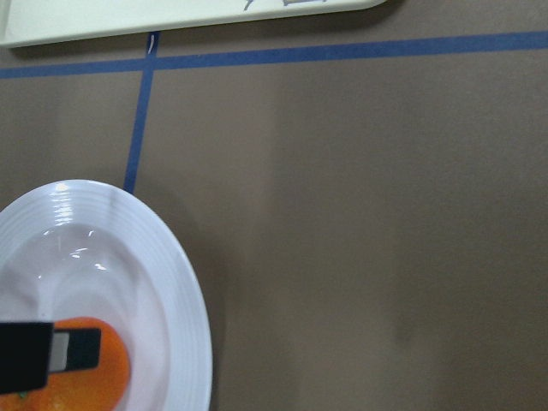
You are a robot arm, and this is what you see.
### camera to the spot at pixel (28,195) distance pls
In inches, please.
10.9 inches

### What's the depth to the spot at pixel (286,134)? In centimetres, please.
25.2 centimetres

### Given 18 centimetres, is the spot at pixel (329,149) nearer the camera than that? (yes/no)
no

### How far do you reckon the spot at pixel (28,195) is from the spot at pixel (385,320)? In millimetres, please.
251 millimetres

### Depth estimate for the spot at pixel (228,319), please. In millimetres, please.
249 millimetres

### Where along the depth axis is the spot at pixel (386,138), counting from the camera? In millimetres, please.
229 millimetres

